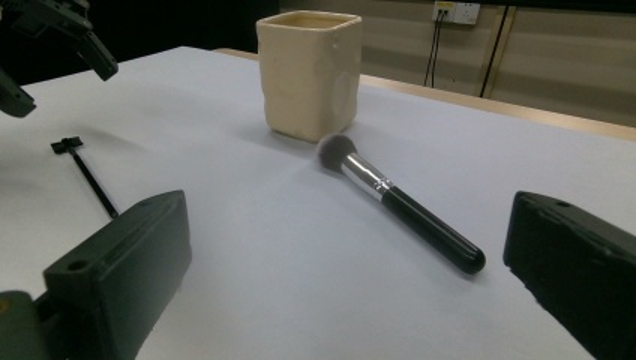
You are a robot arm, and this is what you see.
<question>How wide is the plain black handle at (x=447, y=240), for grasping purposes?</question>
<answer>Roughly 1.6cm.</answer>
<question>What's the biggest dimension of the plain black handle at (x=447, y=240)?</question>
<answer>Maybe 7.8cm.</answer>
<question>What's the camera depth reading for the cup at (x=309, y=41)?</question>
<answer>The cup at (x=309, y=41) sits about 26.7cm away.</answer>
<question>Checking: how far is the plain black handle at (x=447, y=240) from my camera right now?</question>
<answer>About 20.2cm.</answer>
